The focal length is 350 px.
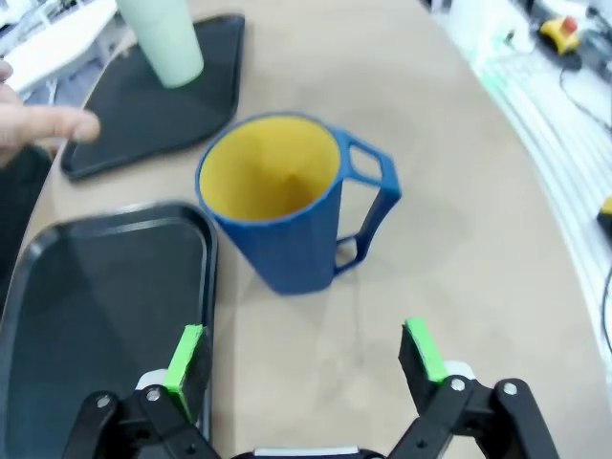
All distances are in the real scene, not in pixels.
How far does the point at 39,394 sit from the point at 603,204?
0.734 meters

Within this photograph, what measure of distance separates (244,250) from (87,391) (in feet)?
0.646

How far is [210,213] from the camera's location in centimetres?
16.2

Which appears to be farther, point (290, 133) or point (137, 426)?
point (290, 133)

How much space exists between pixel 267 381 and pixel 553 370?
0.693 ft

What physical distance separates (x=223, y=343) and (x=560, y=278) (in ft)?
0.902

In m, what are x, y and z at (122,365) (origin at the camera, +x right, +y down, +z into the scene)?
(-0.147, 0.105, 0.238)

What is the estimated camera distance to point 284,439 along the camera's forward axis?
20.4 centimetres

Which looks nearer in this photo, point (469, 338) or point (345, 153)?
point (345, 153)

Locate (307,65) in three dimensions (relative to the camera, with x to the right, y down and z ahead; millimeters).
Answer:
(2, -217, 407)

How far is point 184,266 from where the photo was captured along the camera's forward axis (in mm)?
279

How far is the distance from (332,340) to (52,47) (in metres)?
1.202

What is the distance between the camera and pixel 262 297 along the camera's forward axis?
0.259 meters

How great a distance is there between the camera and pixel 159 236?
11.71 inches

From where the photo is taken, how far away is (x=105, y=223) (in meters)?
0.311

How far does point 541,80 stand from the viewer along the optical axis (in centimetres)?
55.3

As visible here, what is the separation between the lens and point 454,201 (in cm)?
28.0

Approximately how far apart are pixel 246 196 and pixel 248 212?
0.013 meters

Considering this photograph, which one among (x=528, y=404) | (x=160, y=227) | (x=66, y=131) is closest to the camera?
(x=528, y=404)

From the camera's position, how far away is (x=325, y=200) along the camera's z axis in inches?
6.17

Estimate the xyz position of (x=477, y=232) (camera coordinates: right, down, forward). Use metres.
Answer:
(0.142, -0.002, 0.262)

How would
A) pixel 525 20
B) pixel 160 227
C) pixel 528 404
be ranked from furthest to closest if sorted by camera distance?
1. pixel 525 20
2. pixel 160 227
3. pixel 528 404

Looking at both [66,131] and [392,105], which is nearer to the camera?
[66,131]
